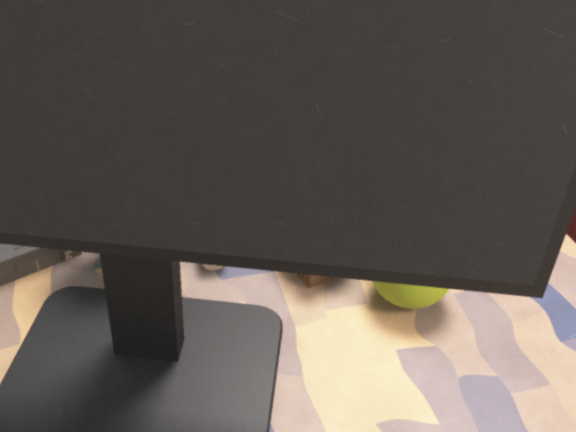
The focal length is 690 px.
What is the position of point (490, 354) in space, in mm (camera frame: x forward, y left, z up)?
(615, -175, -120)

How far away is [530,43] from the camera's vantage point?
0.38 m

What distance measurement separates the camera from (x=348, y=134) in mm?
423

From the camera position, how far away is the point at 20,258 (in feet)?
2.12

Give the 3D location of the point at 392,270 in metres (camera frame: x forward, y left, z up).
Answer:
(0.482, -0.071, -0.038)

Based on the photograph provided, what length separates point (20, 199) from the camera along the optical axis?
0.47 meters

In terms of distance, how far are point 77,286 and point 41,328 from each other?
0.06 meters

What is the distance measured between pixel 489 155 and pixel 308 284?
0.931 ft

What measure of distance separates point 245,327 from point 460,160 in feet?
0.87

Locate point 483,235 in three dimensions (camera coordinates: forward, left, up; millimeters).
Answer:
(458, -126, -12)

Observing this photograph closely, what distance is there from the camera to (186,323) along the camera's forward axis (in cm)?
61.1

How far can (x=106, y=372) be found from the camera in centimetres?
56.0

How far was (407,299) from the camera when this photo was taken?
2.043ft

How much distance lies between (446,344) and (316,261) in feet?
0.66

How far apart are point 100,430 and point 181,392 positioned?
69 mm

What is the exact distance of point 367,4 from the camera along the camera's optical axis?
1.232 ft

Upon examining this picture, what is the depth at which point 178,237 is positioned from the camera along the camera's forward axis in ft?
1.58
